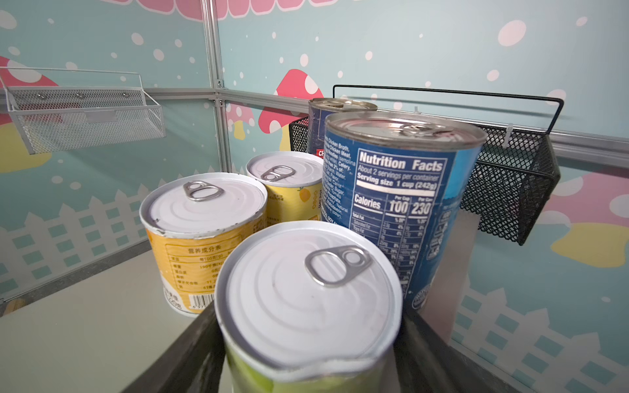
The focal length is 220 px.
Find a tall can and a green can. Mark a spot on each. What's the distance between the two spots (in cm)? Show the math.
Tall can: pixel (201, 213), depth ≈ 13.1 cm
Green can: pixel (309, 292), depth ≈ 8.6 cm
Difference in the image plane ≈ 6.8 cm
Depth difference = 13.1 − 8.6 = 4.5 cm
Straight-line distance = √(difference in the image plane² + depth difference²) = √(6.8² + 4.5²) = 8.2 cm
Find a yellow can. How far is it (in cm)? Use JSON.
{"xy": [289, 172], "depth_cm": 19.1}
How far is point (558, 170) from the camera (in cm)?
21.9
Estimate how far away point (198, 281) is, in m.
0.126
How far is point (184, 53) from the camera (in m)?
0.721
